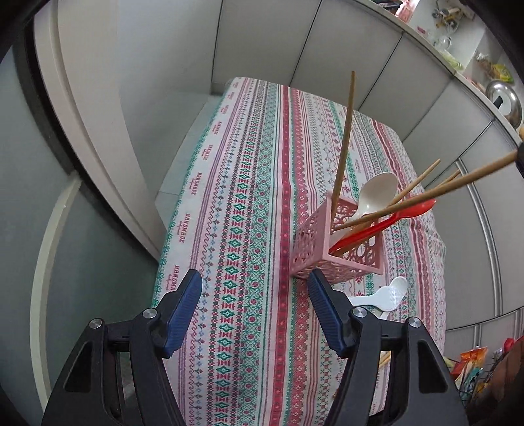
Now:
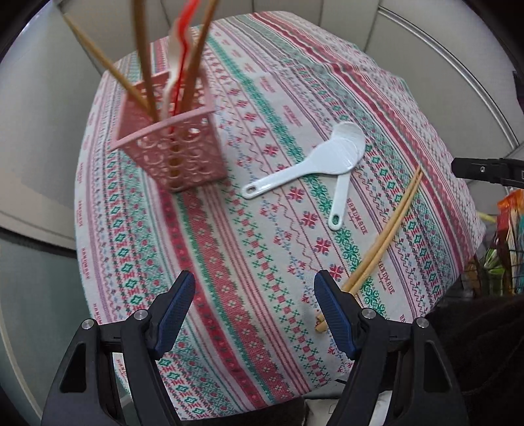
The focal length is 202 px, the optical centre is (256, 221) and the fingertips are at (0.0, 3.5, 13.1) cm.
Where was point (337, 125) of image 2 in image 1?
[396, 277]
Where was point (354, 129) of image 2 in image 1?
[403, 283]
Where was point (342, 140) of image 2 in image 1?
[395, 289]
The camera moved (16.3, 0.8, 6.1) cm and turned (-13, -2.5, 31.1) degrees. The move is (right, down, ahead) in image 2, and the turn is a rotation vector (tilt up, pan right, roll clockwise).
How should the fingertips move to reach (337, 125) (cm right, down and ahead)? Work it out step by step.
In image 1: (396, 277)
Lens distortion: too large to triangulate
Estimated depth ~ 21.5 cm
Right of the camera ~ 10.1 cm
Down from the camera ~ -11.9 cm
From the fingertips = (right, down, depth) - fingertips = (10.1, -11.9, 21.5) - (0.0, 3.5, 13.1) = (10.1, -15.4, 8.4) cm
Between the fingers? no
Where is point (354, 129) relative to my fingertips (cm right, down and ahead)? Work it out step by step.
In image 1: (403, 283)
Lens distortion: too large to triangulate
Estimated depth ~ 20.8 cm
Right of the camera ~ 12.1 cm
Down from the camera ~ -11.3 cm
From the fingertips = (right, down, depth) - fingertips = (12.1, -11.3, 20.8) - (0.0, 3.5, 13.1) = (12.1, -14.8, 7.7) cm
Between the fingers? no
